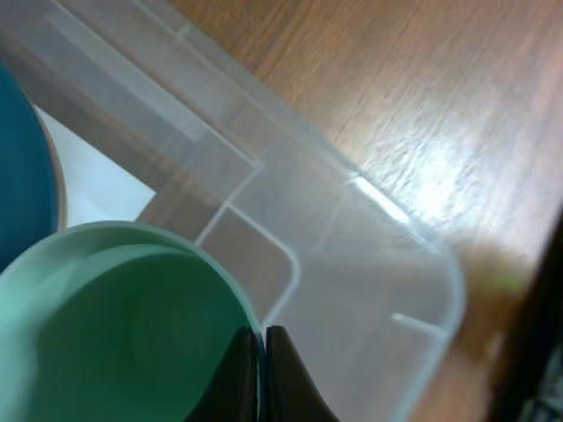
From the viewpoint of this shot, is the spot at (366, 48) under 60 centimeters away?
Yes
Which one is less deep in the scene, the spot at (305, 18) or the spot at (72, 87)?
The spot at (72, 87)
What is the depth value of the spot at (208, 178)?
26.4 centimeters
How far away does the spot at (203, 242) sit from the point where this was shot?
26.0 centimeters
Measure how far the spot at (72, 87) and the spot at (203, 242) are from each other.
13.2 centimeters
